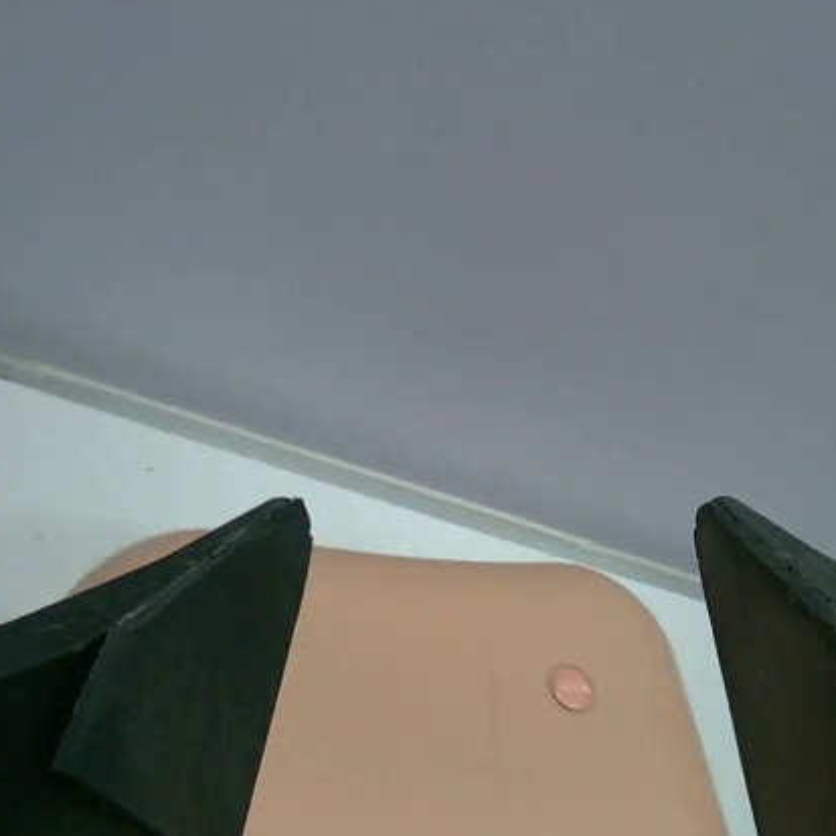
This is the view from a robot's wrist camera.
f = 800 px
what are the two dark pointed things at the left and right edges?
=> the gripper's fingers
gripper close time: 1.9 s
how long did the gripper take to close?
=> The gripper took 1.9 s to close.
Along the gripper's pointing direction, would the spot at 466,735 lie beyond a 2.4 cm advance?
=> yes
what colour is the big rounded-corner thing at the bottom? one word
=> tan
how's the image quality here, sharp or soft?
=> a bit soft and grainy
